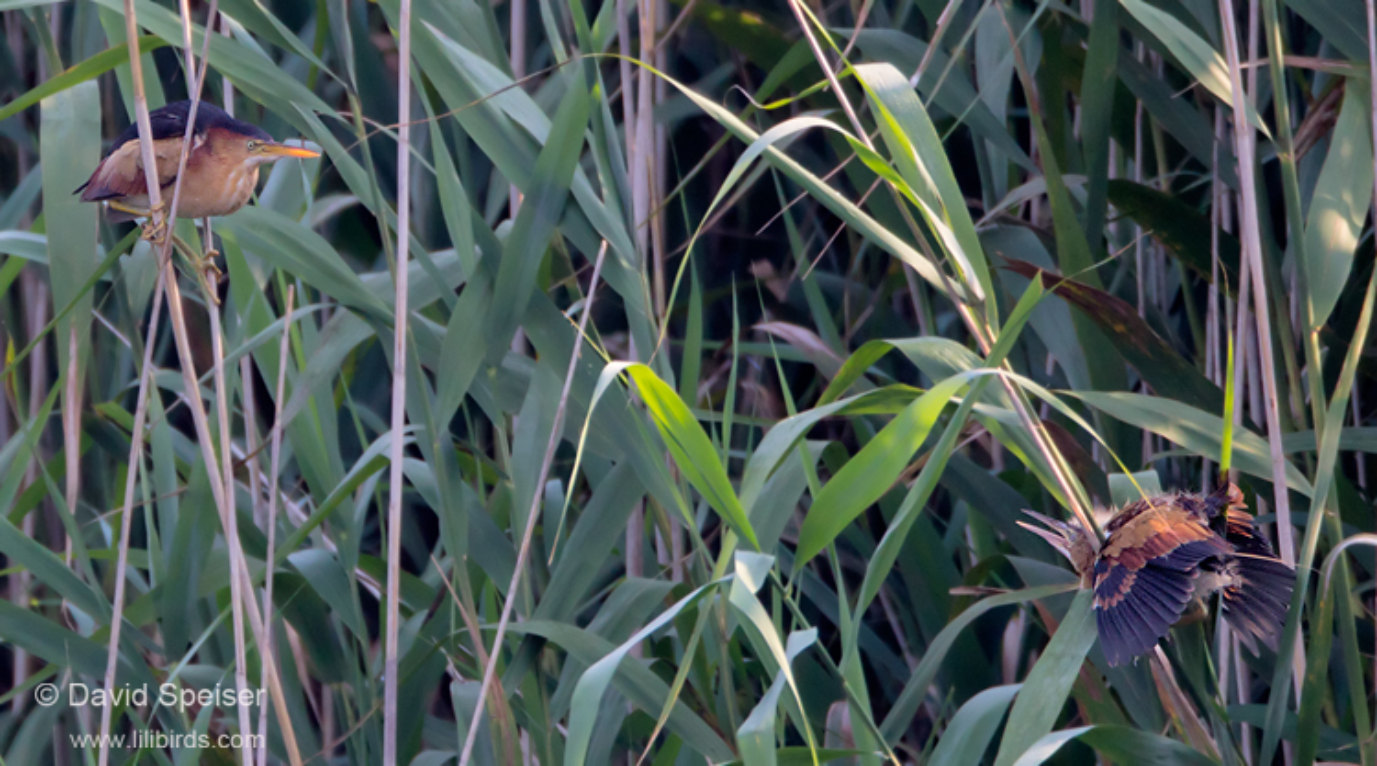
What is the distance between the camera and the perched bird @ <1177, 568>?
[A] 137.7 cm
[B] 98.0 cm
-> A
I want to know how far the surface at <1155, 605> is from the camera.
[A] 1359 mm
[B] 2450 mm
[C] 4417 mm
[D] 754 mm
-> A
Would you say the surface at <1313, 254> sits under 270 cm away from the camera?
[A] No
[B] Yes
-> B
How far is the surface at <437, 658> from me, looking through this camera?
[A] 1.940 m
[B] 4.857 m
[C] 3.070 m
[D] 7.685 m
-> A
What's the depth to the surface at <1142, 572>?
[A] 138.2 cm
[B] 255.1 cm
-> A
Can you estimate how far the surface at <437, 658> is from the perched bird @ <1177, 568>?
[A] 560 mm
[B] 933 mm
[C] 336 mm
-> B
